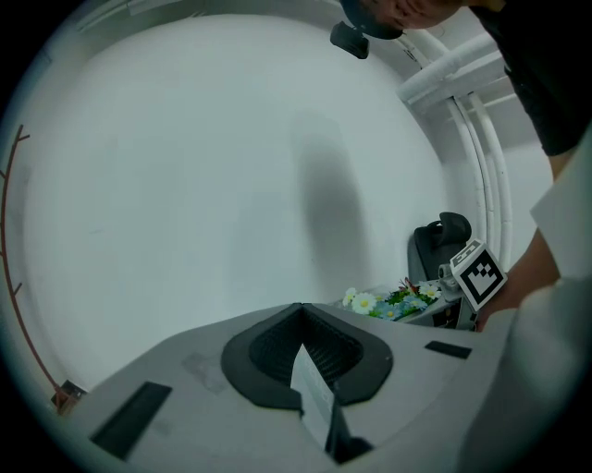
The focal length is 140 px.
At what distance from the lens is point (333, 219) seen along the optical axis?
16.89 inches

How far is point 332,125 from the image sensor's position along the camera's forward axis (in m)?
0.423

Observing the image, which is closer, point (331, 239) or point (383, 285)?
point (331, 239)

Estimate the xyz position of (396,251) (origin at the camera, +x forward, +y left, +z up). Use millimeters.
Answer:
(535, -431, -69)

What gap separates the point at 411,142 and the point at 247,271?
1055 mm

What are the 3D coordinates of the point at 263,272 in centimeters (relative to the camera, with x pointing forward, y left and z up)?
(36.3, 9.3, -9.8)

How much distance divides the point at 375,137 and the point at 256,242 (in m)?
0.649

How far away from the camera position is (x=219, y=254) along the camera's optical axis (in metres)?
0.327

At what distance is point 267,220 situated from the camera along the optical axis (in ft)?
1.198

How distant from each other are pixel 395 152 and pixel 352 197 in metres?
0.399

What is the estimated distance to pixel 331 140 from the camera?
0.423m

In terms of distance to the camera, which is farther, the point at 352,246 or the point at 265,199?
the point at 352,246

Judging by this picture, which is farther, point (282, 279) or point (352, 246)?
point (352, 246)

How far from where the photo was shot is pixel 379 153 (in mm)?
497

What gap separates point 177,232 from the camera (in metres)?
0.291

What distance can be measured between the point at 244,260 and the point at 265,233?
89 mm

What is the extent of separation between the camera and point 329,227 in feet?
1.395
